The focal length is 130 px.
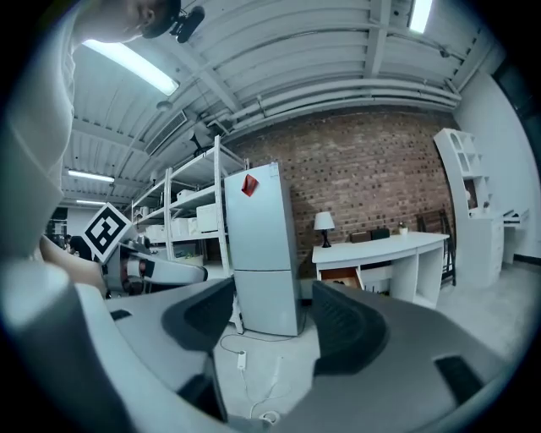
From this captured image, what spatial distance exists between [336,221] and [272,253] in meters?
0.872

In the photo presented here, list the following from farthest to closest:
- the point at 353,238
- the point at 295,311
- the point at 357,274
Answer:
the point at 353,238 → the point at 295,311 → the point at 357,274

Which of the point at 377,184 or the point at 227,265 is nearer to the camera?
the point at 227,265

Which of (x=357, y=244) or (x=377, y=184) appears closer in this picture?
(x=357, y=244)

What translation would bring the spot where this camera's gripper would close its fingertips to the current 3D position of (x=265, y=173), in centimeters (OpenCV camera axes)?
(-5.2, -39.4, 89.1)

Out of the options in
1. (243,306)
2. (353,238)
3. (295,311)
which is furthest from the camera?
(353,238)

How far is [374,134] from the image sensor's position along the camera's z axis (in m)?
1.235

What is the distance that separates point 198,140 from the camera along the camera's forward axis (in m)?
1.788

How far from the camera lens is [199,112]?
5.073 ft

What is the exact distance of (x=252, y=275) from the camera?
99.8 centimetres

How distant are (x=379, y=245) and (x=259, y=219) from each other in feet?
3.502

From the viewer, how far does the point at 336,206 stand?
137.7cm

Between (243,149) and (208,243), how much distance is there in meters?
1.627

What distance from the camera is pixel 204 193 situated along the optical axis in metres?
1.145

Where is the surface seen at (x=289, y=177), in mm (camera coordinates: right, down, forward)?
(217, -493, 1567)

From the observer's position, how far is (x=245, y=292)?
39.97 inches

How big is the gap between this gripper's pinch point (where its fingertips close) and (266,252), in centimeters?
88.6

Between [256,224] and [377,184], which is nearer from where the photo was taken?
[256,224]

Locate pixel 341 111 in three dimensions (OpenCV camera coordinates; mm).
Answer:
(979, -1497, 1384)

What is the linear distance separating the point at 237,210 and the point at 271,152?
107.3cm

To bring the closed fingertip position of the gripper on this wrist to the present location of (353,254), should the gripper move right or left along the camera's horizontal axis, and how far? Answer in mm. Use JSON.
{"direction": "right", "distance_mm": 631}

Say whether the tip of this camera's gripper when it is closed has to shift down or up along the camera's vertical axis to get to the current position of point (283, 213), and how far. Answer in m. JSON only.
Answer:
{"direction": "up", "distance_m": 0.072}

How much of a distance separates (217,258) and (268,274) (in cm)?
128.1

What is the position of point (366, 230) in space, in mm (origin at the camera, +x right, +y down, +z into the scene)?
(1068, 163, 1255)

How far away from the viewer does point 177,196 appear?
1484mm

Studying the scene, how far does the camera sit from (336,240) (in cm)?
135.8

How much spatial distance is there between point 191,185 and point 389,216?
109.96 inches
